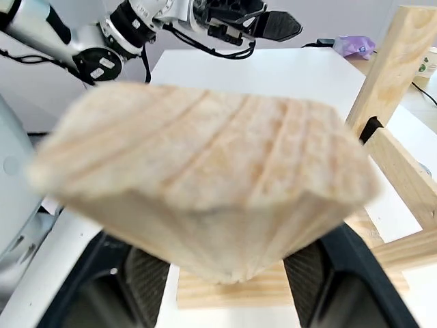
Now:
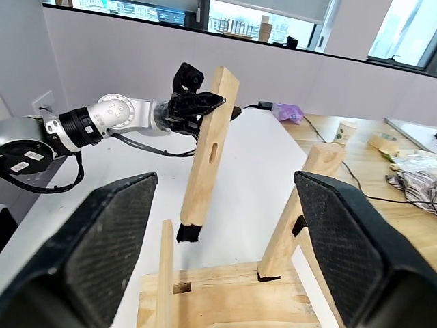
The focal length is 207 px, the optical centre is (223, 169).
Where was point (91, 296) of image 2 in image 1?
on the gripper
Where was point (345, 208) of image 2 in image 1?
on the gripper
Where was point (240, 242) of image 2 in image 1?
hidden
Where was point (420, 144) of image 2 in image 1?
out of view
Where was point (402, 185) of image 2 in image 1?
out of view
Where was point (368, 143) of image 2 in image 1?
out of view
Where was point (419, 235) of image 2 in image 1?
out of view
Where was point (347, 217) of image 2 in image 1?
on the gripper
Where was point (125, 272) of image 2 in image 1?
on the gripper
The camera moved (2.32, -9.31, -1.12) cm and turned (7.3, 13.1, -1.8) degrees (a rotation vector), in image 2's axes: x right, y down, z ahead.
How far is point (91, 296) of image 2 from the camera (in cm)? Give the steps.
Match in image 1: it moves with the camera, so can't triangulate
Depth ~ 5.5 cm
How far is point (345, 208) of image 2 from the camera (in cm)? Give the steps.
Match in image 1: it moves with the camera, so can't triangulate
Depth ~ 6.4 cm
